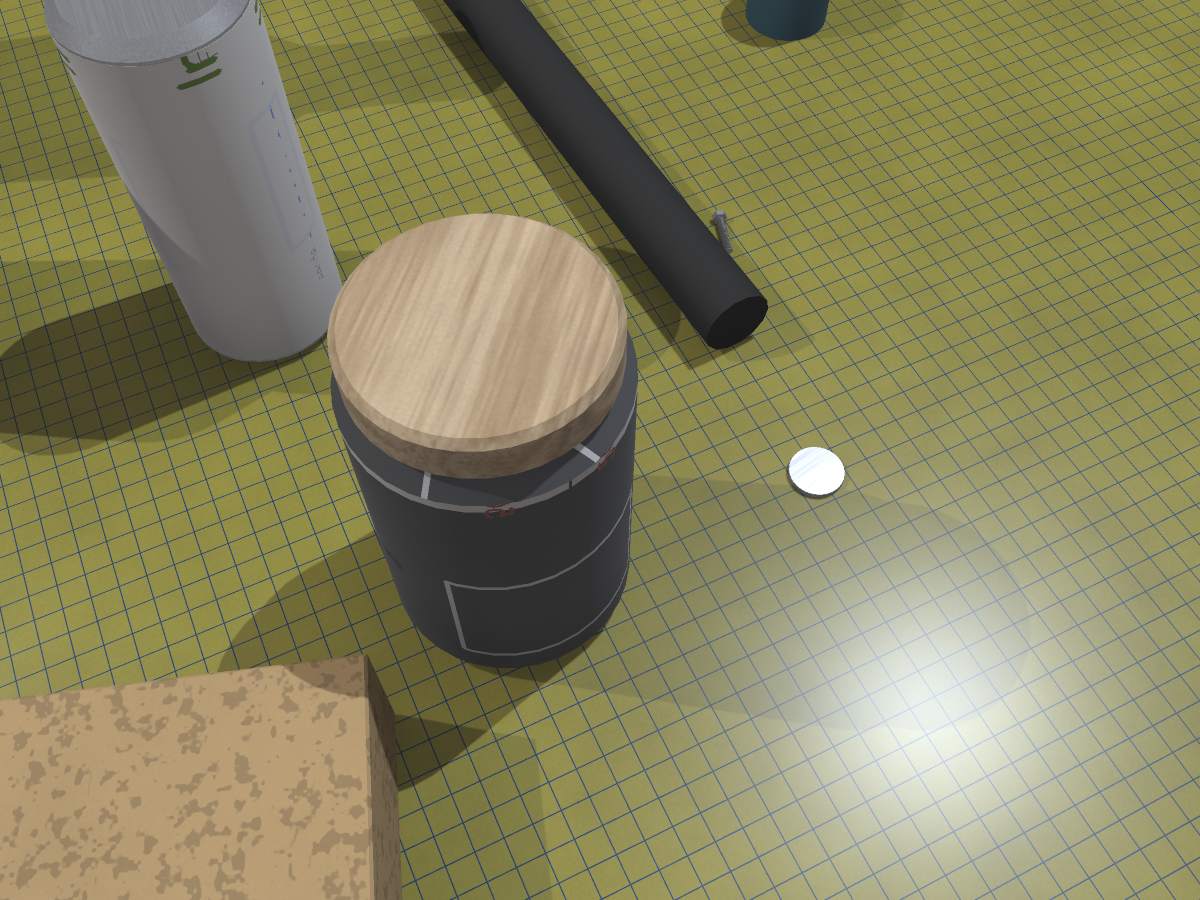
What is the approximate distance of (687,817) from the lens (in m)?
0.316

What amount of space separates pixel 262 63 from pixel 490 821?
8.51 inches

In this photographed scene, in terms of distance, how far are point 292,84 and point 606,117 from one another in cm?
13.9

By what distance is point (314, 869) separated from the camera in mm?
264

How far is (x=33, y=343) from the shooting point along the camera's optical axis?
0.402 meters

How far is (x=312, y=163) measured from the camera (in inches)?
17.62

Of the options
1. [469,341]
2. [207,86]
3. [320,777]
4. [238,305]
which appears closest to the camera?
[469,341]

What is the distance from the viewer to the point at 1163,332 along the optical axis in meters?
0.404

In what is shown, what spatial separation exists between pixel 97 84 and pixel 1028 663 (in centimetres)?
30.3

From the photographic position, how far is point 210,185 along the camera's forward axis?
0.323m

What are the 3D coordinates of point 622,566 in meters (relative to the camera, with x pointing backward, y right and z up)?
(-0.327, 0.006, -0.033)

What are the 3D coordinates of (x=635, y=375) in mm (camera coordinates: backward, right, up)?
(-267, 8, 17)

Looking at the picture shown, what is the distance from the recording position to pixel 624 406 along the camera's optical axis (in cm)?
26.2

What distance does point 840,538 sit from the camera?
36.1 centimetres

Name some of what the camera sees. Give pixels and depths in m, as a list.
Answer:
- can (208, 163): 0.317 m
- bolt (722, 227): 0.425 m

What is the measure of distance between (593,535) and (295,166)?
152 mm

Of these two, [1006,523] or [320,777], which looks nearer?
[320,777]

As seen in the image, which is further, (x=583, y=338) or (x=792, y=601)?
(x=792, y=601)
